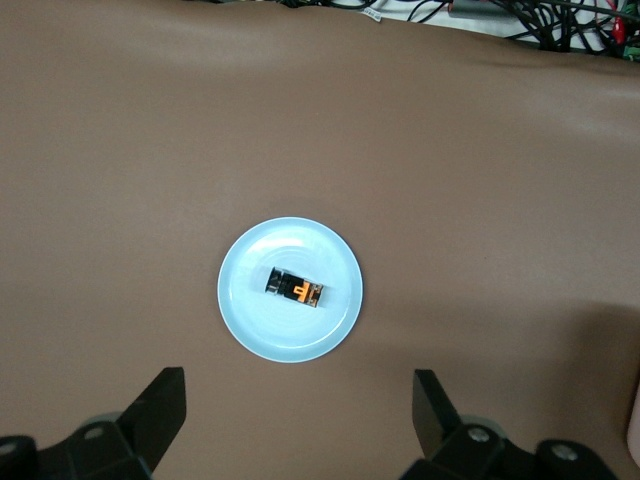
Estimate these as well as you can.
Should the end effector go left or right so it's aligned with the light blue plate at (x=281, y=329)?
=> Left
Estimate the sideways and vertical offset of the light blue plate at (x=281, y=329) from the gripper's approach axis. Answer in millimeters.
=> Left by 45 mm and down by 79 mm
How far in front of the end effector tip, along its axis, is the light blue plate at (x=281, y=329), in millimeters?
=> 338 mm
